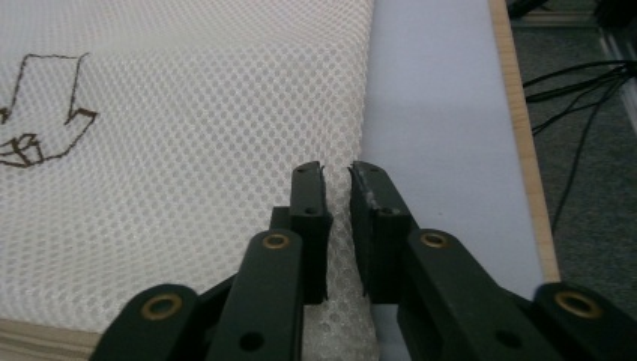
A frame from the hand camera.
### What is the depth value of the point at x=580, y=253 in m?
0.671 m

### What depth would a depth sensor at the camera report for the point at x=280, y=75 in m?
0.130 m

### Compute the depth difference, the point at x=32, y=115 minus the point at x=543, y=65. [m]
-0.748 m

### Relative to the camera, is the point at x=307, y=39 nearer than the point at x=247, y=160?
No

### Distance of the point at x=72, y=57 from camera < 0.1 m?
No

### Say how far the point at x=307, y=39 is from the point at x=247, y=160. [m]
0.071 m

